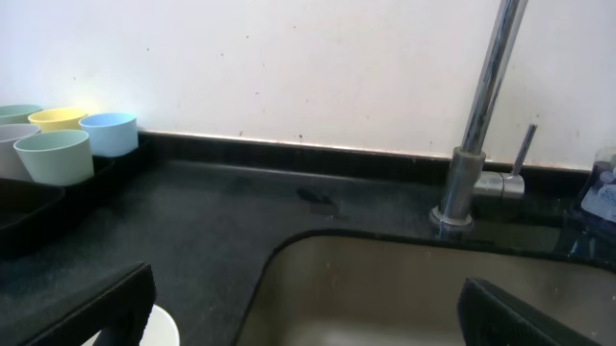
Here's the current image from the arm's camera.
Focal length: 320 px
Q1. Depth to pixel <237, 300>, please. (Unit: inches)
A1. roughly 11.5 in

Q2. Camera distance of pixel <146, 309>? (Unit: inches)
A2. roughly 3.7 in

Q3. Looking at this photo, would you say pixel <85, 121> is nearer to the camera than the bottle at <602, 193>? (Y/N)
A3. N

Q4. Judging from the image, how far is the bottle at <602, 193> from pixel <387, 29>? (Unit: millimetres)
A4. roughly 347 mm

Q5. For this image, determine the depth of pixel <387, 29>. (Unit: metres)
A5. roughly 0.424 m

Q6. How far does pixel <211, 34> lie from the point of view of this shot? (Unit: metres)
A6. roughly 0.459 m

